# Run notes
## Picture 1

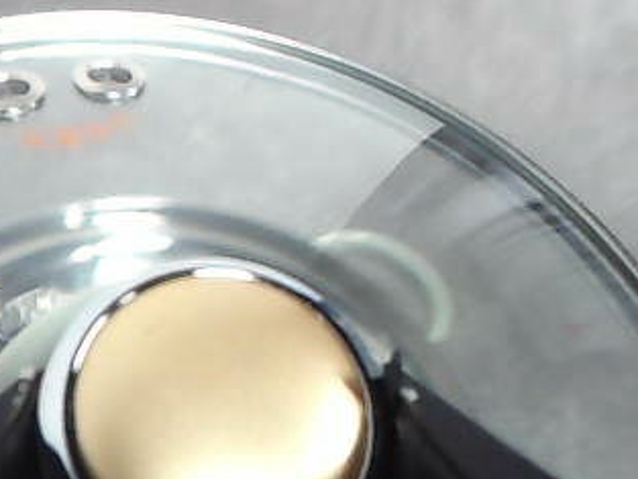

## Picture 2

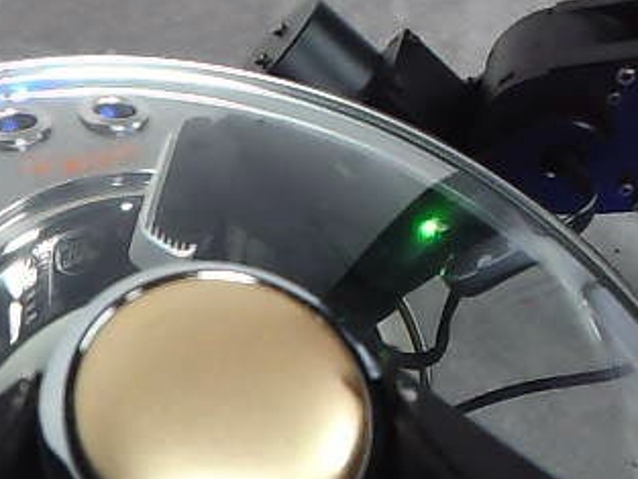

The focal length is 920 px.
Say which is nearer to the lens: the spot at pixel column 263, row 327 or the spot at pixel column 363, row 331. The spot at pixel column 263, row 327
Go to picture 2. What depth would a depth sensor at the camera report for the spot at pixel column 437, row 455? Approx. 104 millimetres
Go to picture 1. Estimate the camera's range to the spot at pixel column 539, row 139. Approx. 689 millimetres
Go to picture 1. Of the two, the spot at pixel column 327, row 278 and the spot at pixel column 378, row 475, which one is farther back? The spot at pixel column 327, row 278
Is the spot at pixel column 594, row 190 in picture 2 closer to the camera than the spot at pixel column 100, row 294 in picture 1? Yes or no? No
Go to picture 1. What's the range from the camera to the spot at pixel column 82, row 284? Approx. 212 millimetres
